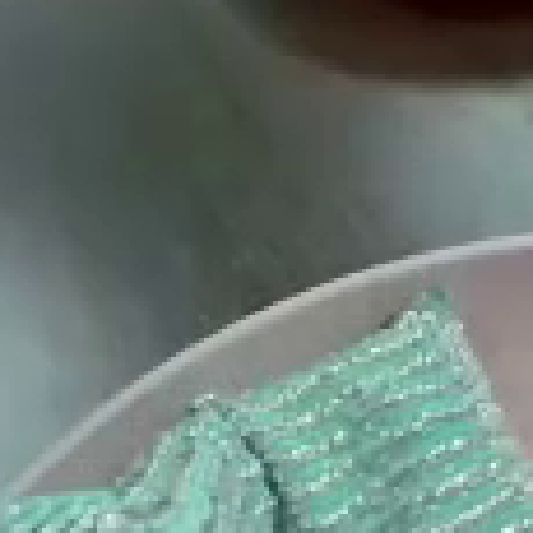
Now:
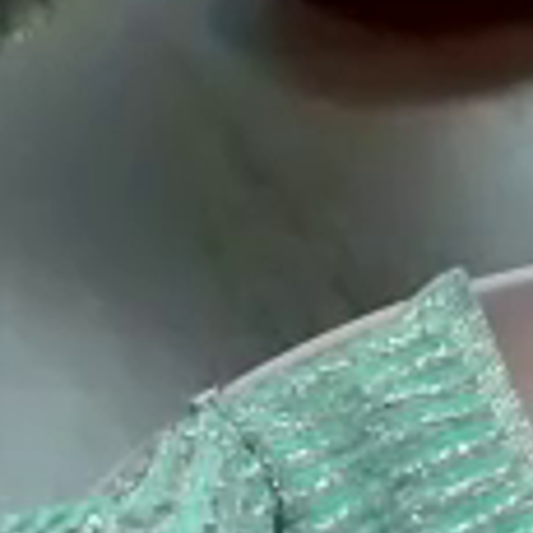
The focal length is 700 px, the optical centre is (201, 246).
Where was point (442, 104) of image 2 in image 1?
[448, 88]
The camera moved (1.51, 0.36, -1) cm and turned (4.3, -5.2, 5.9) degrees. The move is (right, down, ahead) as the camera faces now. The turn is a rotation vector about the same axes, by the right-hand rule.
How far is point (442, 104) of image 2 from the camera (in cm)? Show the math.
In image 1: (448, 88)
Lens distortion: too large to triangulate
Depth by eye: about 22.0 cm
